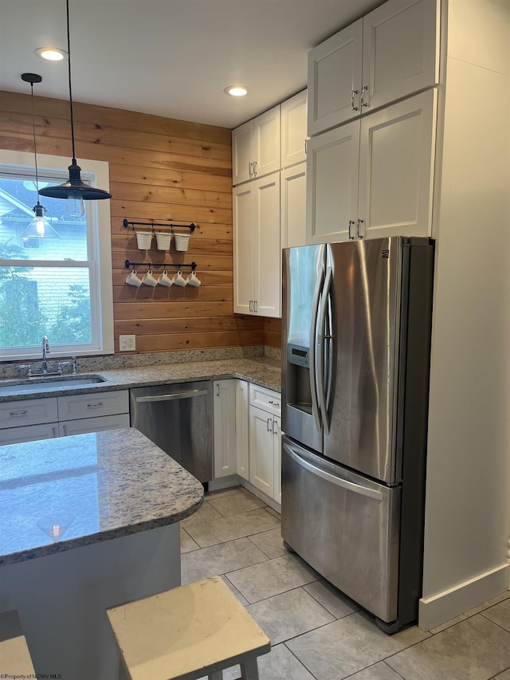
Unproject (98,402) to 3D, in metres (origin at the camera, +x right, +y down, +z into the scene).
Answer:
(-0.92, 0.37, 2.97)

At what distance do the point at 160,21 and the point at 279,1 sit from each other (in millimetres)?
545

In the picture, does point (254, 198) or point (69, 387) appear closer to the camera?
point (69, 387)

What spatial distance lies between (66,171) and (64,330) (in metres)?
1.04

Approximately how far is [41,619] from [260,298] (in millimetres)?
2531

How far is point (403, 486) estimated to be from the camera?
6.57 feet

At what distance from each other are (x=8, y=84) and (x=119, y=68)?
734 mm

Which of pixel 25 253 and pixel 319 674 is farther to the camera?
pixel 25 253

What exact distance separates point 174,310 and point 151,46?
1726 mm

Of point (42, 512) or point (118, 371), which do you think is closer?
point (42, 512)

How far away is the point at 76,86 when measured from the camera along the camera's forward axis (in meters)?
2.98

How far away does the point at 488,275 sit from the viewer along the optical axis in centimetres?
211

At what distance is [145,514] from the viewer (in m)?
1.22

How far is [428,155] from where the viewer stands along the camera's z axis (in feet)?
6.30

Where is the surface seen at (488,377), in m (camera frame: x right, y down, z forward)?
(1.01, 0.16, 2.18)

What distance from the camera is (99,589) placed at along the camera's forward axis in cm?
136

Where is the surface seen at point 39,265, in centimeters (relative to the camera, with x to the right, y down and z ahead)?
(-140, -49, 328)

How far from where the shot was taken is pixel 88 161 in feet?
10.8

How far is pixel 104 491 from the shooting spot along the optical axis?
137 cm

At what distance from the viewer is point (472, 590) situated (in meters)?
2.24

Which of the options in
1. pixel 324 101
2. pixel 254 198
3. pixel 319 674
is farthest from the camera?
pixel 254 198

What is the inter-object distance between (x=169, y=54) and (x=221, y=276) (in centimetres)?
163

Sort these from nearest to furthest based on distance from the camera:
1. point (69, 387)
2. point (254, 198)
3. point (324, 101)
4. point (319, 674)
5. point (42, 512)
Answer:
point (42, 512) → point (319, 674) → point (324, 101) → point (69, 387) → point (254, 198)
